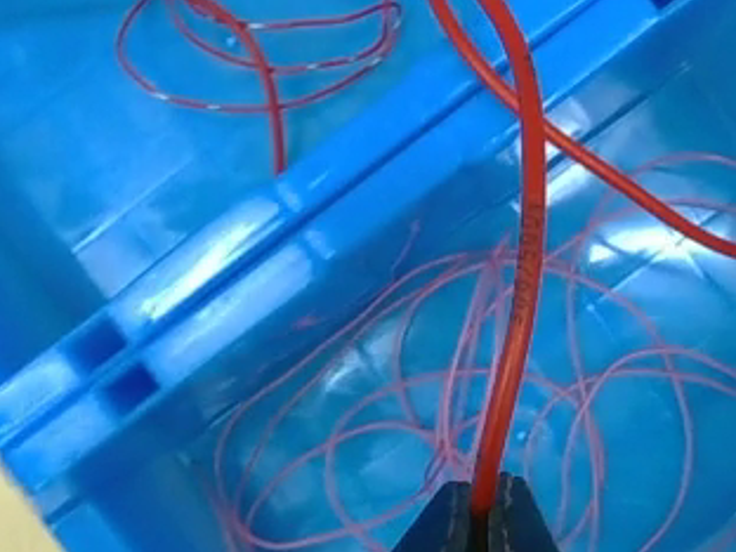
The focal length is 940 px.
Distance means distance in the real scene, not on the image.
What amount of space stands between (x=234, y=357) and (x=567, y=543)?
13.9cm

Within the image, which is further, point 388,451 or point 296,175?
point 388,451

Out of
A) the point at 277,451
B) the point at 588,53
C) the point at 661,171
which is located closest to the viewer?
the point at 588,53

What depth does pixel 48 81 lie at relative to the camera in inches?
12.55

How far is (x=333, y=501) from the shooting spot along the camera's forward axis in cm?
30.4

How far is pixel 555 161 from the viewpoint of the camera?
28.9 cm

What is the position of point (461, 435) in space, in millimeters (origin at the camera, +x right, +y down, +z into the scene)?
(30, 51, 297)

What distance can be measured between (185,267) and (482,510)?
96mm

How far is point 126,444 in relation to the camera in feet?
0.73

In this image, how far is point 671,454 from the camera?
28.7 cm

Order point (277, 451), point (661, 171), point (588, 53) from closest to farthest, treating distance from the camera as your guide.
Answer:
point (588, 53) → point (661, 171) → point (277, 451)

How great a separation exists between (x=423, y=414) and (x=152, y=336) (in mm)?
121

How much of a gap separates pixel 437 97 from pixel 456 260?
11.1 centimetres

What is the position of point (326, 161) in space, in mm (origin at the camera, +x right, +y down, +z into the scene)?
(-8, -22, 191)

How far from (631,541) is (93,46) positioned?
232 mm

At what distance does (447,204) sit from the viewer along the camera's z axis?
0.22m

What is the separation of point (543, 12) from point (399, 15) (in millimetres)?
123

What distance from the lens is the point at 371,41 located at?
0.30m

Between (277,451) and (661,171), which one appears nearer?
(661,171)

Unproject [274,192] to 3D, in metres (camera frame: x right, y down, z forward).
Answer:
(-0.018, -0.016, 0.192)

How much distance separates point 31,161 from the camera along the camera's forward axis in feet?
1.05

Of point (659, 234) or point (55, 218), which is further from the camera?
point (55, 218)

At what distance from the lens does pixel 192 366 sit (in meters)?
0.20
